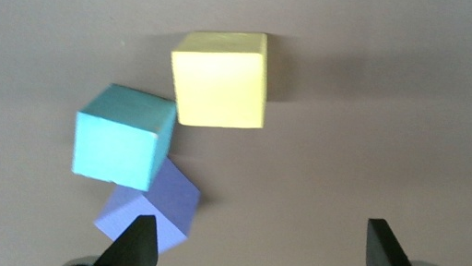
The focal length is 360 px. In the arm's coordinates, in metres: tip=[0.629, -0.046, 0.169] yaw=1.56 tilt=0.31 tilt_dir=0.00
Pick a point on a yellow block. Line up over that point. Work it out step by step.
Yellow block: at (218, 66)
Spot straight below the gripper: (272, 93)
Offset right in the image: about -0.036 m
Offset up in the image: about 0.047 m
Image right, in the arm's axes = (cos(yaw), sin(yaw)) = (cos(1.56), sin(1.56)) = (0.011, 1.000)
Image up, in the arm's axes = (-sin(yaw), cos(yaw)) = (-1.000, 0.011)
Move = offset right * image right + offset up * image up = -0.036 * (0.011, 1.000) + 0.047 * (-1.000, 0.011) = (-0.047, -0.035) m
Goal = tip + move = (0.629, -0.046) + (-0.047, -0.035) = (0.582, -0.081) m
Distance to move = sqrt((-0.047)^2 + (-0.035)^2) = 0.059 m
Lined up already (within 0.02 m)? 0.059 >= 0.02, so no
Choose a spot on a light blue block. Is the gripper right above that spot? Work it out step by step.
Light blue block: at (125, 127)
Spot straight below the gripper: (272, 93)
Offset right in the image: about -0.112 m
Offset up in the image: about -0.003 m
Image right, in the arm's axes = (cos(yaw), sin(yaw)) = (cos(1.56), sin(1.56)) = (0.011, 1.000)
Image up, in the arm's axes = (-sin(yaw), cos(yaw)) = (-1.000, 0.011)
Move = offset right * image right + offset up * image up = -0.112 * (0.011, 1.000) + (-0.003) * (-1.000, 0.011) = (0.002, -0.112) m
Goal = tip + move = (0.629, -0.046) + (0.002, -0.112) = (0.631, -0.158) m
Distance to move = sqrt(0.002^2 + (-0.112)^2) = 0.112 m
Lined up (within 0.02 m)? 0.112 >= 0.02, so no
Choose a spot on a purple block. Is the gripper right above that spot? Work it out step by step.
Purple block: at (172, 197)
Spot straight below the gripper: (272, 93)
Offset right in the image: about -0.094 m
Offset up in the image: about -0.089 m
Image right, in the arm's axes = (cos(yaw), sin(yaw)) = (cos(1.56), sin(1.56)) = (0.011, 1.000)
Image up, in the arm's axes = (-sin(yaw), cos(yaw)) = (-1.000, 0.011)
Move = offset right * image right + offset up * image up = -0.094 * (0.011, 1.000) + (-0.089) * (-1.000, 0.011) = (0.088, -0.095) m
Goal = tip + move = (0.629, -0.046) + (0.088, -0.095) = (0.717, -0.141) m
Distance to move = sqrt(0.088^2 + (-0.095)^2) = 0.129 m
Lined up (within 0.02 m)? 0.129 >= 0.02, so no
